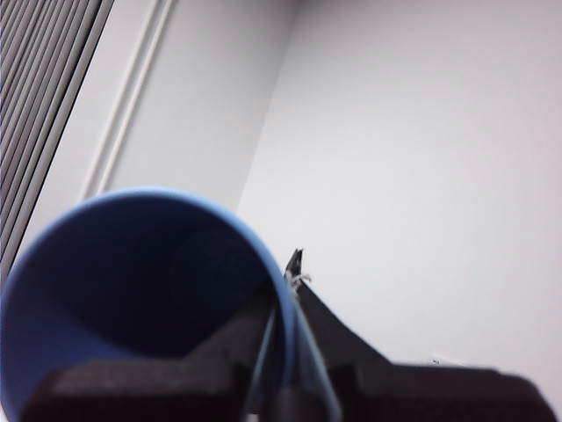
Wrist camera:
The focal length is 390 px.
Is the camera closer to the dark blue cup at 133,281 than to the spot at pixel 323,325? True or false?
false
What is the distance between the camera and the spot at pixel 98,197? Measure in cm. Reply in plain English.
From the lens, the spot at pixel 98,197 is about 11.8 cm away.
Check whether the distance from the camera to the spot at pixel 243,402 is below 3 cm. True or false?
false
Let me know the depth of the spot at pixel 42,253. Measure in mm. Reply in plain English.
From where the picture was taken, the spot at pixel 42,253 is about 122 mm away.
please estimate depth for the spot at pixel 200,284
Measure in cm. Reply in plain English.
The range from the camera to the spot at pixel 200,284 is 18.5 cm.
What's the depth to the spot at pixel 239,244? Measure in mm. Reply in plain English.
The depth of the spot at pixel 239,244 is 178 mm.
